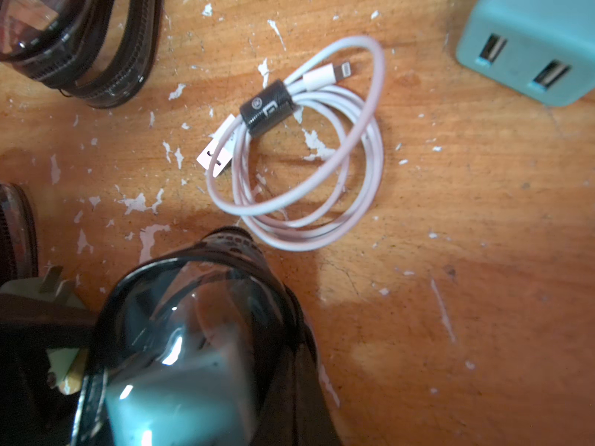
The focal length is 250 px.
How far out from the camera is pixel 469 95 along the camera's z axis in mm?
94

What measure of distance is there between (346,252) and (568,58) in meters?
0.084

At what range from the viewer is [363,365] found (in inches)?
3.85

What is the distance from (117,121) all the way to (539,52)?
0.195 m

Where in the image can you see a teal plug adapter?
(174,401)

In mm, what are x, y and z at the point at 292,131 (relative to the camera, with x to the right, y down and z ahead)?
(-2, -40, 114)

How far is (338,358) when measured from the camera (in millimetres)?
101

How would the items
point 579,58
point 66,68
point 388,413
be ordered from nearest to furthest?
point 579,58 < point 388,413 < point 66,68

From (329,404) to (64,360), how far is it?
144mm

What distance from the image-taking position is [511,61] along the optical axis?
0.080 metres

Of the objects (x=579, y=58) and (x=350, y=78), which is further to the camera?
(x=350, y=78)

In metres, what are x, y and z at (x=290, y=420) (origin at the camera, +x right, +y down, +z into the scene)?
(-0.002, 0.047, 0.065)

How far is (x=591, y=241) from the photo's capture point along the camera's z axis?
0.264 feet

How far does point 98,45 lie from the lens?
0.122m

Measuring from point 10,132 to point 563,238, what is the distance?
12.64 inches

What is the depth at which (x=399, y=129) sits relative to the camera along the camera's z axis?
100mm

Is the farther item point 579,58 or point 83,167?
point 83,167

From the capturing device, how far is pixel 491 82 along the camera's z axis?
0.092 meters

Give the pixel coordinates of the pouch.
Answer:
[194, 328]
